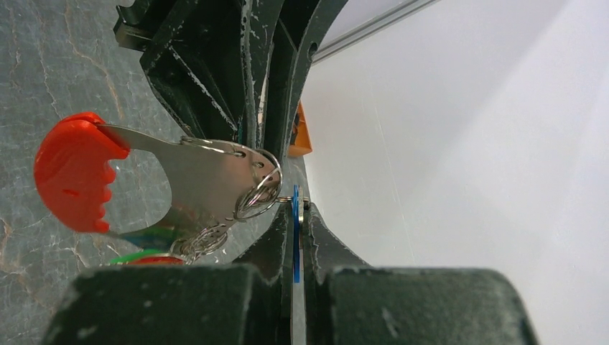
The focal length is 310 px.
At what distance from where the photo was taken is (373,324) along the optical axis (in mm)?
31

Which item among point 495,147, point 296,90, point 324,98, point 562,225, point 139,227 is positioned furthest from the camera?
point 324,98

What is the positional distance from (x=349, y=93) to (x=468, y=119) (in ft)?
1.064

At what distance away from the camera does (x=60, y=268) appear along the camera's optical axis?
34.9 cm

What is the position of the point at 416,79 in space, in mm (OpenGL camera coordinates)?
(294, 245, -805)

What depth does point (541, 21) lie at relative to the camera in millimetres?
681

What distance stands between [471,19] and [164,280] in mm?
925

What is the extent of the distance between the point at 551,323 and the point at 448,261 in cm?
20.8

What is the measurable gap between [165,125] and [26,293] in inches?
11.77

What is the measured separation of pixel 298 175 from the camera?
0.868 metres

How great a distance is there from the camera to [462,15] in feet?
2.514

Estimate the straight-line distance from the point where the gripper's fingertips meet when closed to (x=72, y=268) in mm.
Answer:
351

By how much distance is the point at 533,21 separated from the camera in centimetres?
68.9

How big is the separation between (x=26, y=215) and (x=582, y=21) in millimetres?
1006

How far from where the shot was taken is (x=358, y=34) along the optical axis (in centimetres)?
88.4

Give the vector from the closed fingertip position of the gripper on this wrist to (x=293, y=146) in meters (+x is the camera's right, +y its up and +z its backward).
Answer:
(-0.023, 0.086, -0.637)

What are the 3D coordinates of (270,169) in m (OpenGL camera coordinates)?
(-0.015, 0.002, -0.138)

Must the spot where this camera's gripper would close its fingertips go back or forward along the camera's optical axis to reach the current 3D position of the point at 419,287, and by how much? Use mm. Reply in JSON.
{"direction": "back", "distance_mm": 117}

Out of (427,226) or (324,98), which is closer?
(427,226)

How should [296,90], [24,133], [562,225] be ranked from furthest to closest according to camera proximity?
[562,225] → [24,133] → [296,90]

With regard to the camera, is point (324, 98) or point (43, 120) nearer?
point (43, 120)

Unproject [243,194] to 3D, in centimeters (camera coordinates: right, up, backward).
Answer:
(-2.6, -0.9, -13.9)

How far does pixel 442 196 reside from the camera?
2.426 ft

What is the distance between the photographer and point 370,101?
861 millimetres

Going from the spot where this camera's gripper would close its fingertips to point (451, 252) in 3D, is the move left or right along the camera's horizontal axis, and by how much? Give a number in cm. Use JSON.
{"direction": "right", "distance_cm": 34.4}

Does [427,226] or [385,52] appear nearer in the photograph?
[427,226]

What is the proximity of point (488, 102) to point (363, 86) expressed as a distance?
0.316 m
